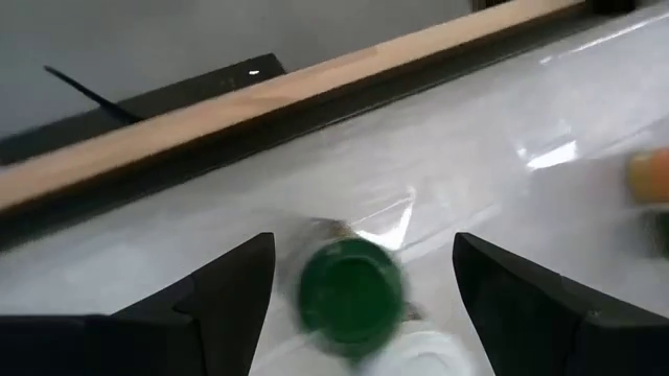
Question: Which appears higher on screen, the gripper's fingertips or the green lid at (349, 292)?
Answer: The gripper's fingertips.

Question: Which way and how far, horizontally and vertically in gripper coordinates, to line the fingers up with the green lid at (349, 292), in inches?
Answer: Left 0.2 inches / down 0.9 inches.

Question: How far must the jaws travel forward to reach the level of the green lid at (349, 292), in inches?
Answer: 0.3 inches.

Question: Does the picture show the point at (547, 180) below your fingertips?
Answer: No.

